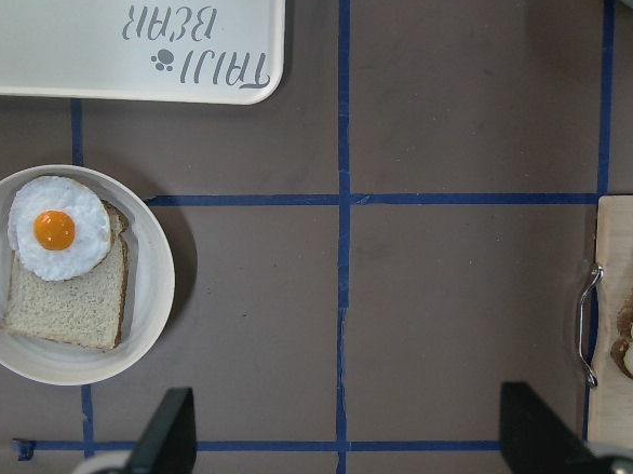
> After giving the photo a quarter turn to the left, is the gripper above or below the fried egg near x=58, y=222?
above
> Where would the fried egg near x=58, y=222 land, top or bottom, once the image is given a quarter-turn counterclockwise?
bottom
